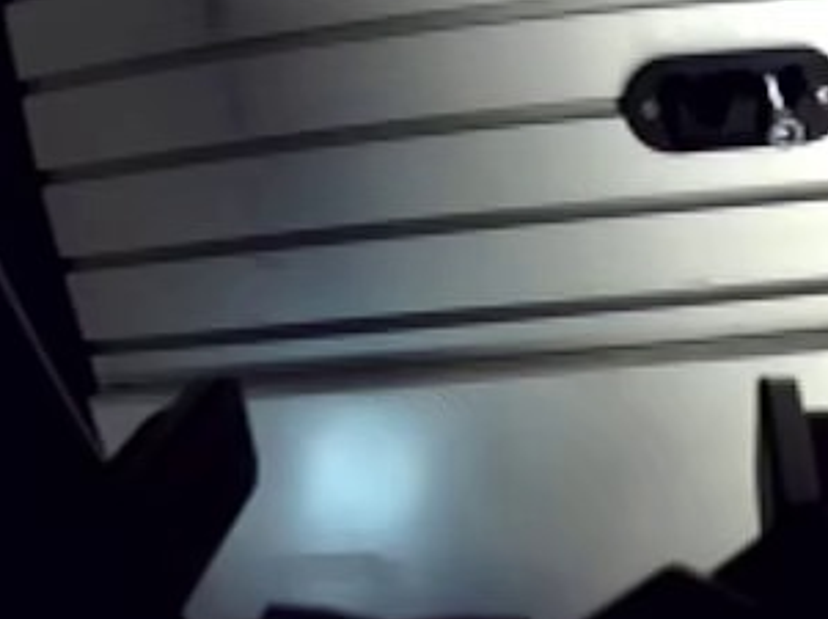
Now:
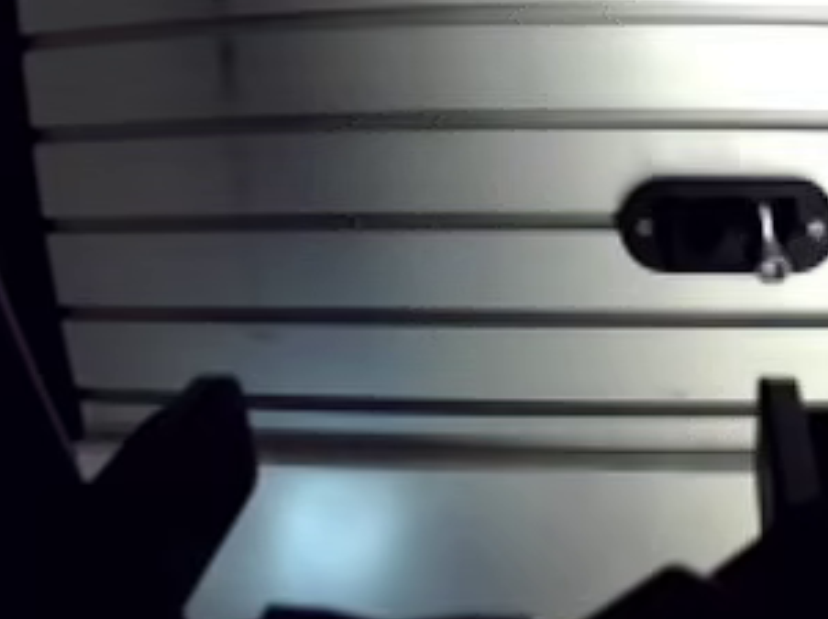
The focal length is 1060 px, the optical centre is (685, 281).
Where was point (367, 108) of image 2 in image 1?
[358, 17]
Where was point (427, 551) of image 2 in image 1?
[455, 473]
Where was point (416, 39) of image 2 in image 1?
out of view
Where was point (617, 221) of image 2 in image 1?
[621, 106]
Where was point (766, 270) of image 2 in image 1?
[777, 137]
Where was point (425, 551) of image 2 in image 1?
[452, 473]
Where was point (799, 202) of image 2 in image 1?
[804, 69]
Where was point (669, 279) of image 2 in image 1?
[680, 159]
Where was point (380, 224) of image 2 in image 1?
[381, 134]
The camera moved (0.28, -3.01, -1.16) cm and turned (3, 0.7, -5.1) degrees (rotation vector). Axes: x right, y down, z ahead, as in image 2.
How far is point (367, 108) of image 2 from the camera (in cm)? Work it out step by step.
Same point in image 1: (358, 17)
Lens distortion: too large to triangulate
Estimated depth: about 48.2 cm
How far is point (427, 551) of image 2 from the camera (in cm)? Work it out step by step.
Same point in image 1: (455, 473)
Lens distortion: too large to triangulate
Estimated depth: about 55.1 cm
